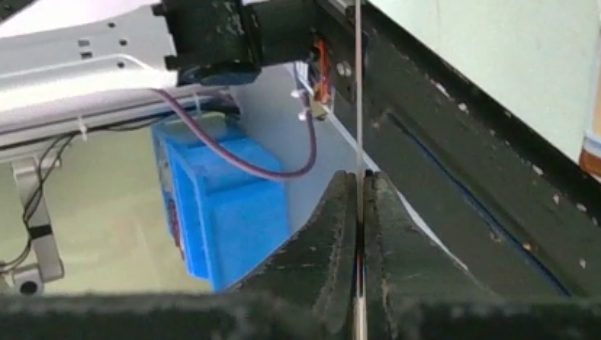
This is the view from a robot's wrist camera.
Under 800 mm from the camera, pixel column 250, row 16? -> yep
What's the spatial distance between pixel column 250, row 16 and pixel column 179, row 128? Use millimetres. Roughly is fine. -> 411 mm
Check the photo: how much farther is pixel column 84, row 119 than pixel column 369, row 83? Use millimetres. Roughly is fine. -> 371 mm
